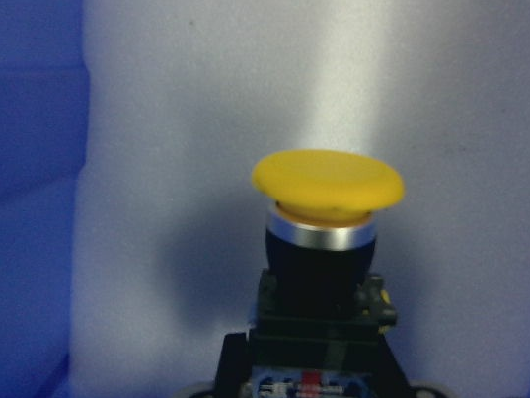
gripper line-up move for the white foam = right by 43 mm, up by 100 mm
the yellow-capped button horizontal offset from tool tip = right by 4 mm
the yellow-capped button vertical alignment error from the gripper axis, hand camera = up by 64 mm
